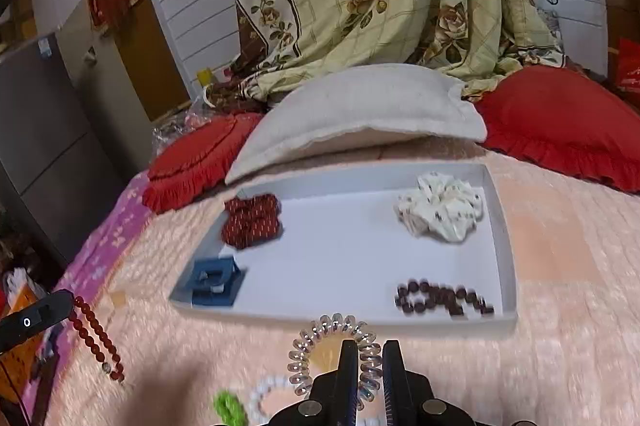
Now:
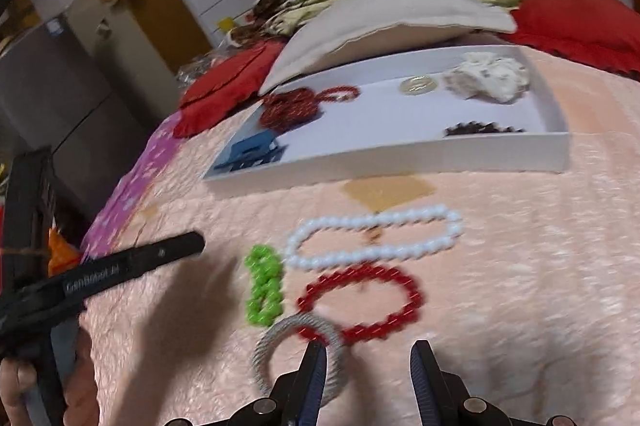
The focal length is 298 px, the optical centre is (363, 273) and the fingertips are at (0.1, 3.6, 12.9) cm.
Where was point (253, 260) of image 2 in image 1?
[220, 406]
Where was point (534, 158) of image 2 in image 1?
[476, 332]
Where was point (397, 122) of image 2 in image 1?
[352, 262]
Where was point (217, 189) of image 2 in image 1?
[182, 312]
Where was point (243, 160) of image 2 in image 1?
[204, 286]
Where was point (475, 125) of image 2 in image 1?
[422, 285]
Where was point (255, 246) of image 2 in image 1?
[221, 389]
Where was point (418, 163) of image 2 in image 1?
[365, 331]
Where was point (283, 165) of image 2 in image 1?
[242, 314]
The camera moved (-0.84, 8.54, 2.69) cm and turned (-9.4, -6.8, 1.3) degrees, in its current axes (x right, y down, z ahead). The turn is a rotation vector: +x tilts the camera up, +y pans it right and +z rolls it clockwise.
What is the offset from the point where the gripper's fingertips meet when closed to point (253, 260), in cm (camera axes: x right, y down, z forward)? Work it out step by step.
Match in image 1: (220, 406)
Lens distortion: too large to triangulate
Depth ≈ 20.9 cm
Right of the camera ≈ -8.1 cm
Down from the camera ≈ -1.0 cm
From the fingertips = (right, down, depth) - fingertips = (-8.1, -1.0, 20.9) - (0.1, 3.6, 12.9) = (-8.2, -4.6, 8.0) cm
Would closing now pinch that exact spot? no
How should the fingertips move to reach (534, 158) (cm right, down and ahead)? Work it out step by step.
Match in image 1: (476, 332)
Lens distortion: too large to triangulate
Depth ≈ 16.7 cm
Right of the camera ≈ 11.6 cm
Down from the camera ≈ -7.8 cm
From the fingertips = (right, down, depth) - fingertips = (11.6, -7.8, 16.7) - (0.1, 3.6, 12.9) = (11.5, -11.4, 3.8) cm
Would closing now pinch that exact spot? no
